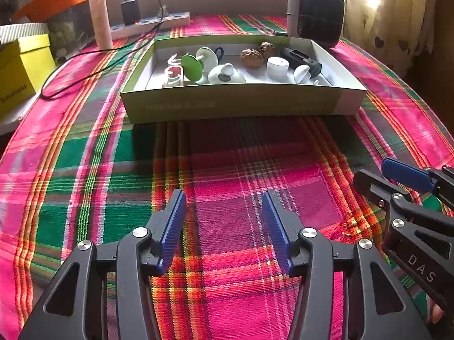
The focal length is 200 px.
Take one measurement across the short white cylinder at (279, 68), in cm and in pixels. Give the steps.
Physical size ≈ 2.7 cm
Edge pixels: (266, 67), (288, 70)
Size in pixels = √((288 - 266)² + (70 - 67)²) = 22 px
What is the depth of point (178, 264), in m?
0.098
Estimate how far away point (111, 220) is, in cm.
11.3
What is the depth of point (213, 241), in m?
0.108
